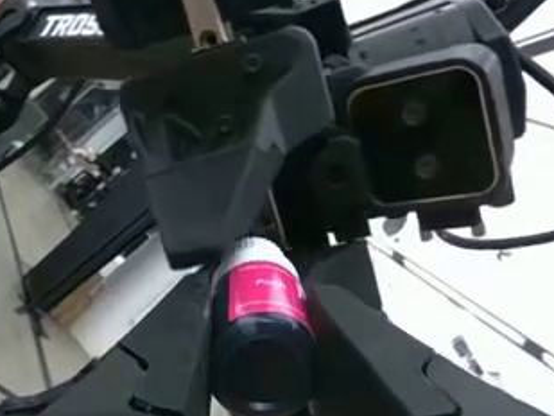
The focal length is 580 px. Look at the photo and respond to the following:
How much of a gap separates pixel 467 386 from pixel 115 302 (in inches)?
174.33

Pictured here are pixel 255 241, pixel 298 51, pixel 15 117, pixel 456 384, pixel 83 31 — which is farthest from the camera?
pixel 15 117

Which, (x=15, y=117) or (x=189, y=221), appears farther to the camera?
(x=15, y=117)

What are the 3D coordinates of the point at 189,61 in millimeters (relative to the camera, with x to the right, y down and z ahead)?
(-25, -41, 162)

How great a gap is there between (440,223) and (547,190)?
411.2 cm

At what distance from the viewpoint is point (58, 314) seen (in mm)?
4070

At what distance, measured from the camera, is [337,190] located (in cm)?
20.0

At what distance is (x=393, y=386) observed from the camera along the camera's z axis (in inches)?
2.81

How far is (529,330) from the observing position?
380.2 cm

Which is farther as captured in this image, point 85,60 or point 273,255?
point 85,60

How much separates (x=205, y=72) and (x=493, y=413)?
4.83 inches

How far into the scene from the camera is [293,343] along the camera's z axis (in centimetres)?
9.5

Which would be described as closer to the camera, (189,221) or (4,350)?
(189,221)

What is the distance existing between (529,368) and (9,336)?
3.15 metres

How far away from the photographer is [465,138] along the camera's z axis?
19.6cm

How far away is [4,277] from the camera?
402.8 centimetres

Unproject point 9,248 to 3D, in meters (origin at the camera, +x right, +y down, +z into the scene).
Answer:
(-2.231, 0.338, 4.621)

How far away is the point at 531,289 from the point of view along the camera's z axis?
12.825 ft

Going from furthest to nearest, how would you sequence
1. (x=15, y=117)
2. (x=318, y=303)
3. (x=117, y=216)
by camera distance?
1. (x=117, y=216)
2. (x=15, y=117)
3. (x=318, y=303)

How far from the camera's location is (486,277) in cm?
410.6

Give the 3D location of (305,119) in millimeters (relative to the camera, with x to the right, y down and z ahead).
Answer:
(7, -25, 165)

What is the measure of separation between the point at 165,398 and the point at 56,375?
153.31 inches
